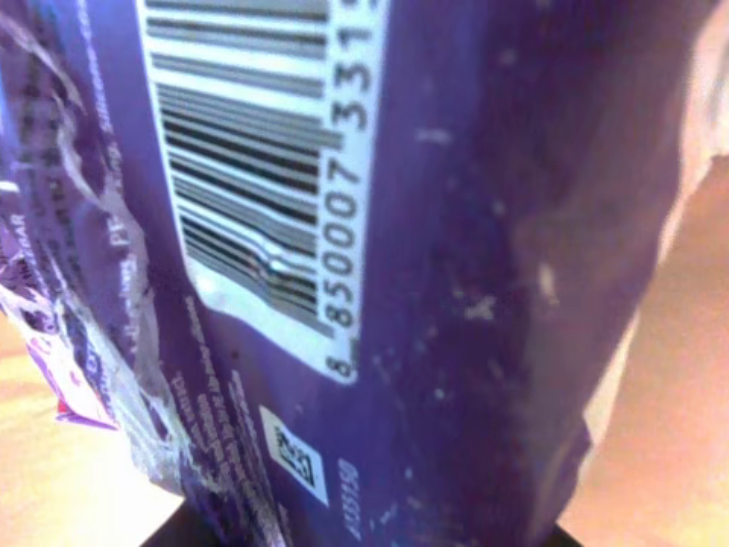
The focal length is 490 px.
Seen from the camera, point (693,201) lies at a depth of 18.8cm.
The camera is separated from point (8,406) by 18.3cm.
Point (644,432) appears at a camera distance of 24.5cm.
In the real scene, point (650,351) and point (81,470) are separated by 25.1cm, point to point.
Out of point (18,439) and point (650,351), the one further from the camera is point (650,351).
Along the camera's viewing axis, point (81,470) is 20.2cm out.
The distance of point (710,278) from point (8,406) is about 28.4cm.
